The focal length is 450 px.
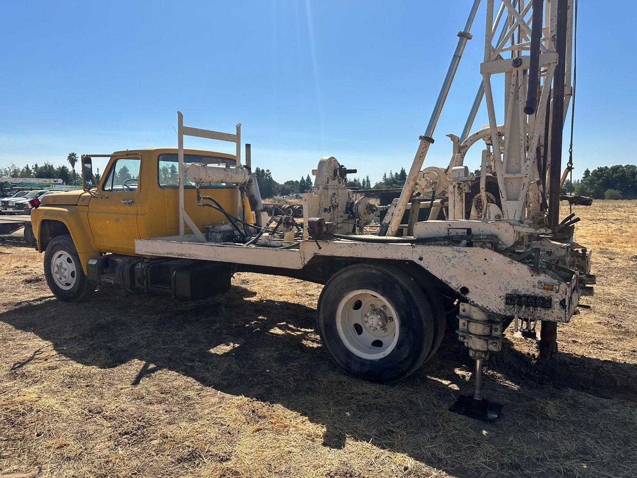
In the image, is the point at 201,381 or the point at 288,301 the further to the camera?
the point at 288,301

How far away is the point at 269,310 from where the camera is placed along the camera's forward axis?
6754 millimetres

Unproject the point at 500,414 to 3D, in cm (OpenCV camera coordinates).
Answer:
(142, 136, 349)

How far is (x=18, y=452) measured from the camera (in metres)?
3.09

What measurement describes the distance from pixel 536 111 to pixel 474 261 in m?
1.99

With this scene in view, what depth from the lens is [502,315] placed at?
11.3 feet

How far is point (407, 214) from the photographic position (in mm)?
9188

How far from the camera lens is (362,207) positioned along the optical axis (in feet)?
21.4

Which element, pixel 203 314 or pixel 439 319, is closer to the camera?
pixel 439 319

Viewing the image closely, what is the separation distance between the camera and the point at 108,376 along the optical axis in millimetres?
4309

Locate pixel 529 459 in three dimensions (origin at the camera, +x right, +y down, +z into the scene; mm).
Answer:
(1380, 1445, 2934)

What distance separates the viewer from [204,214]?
6.83m

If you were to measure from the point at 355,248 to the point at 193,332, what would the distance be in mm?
2713

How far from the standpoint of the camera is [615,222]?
21.1m

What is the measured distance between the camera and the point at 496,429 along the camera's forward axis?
130 inches

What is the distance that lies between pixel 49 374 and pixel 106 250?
2.70 metres

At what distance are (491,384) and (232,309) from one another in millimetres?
3940

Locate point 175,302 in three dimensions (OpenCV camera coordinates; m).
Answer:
(-2.27, 1.01, 7.09)

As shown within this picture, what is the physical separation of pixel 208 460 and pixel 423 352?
1888 millimetres

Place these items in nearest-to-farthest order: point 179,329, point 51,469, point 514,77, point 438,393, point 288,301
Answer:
1. point 51,469
2. point 438,393
3. point 514,77
4. point 179,329
5. point 288,301

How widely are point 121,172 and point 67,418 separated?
3.96 m

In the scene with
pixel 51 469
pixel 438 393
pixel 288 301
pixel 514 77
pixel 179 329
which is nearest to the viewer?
pixel 51 469

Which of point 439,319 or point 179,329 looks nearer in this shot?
point 439,319
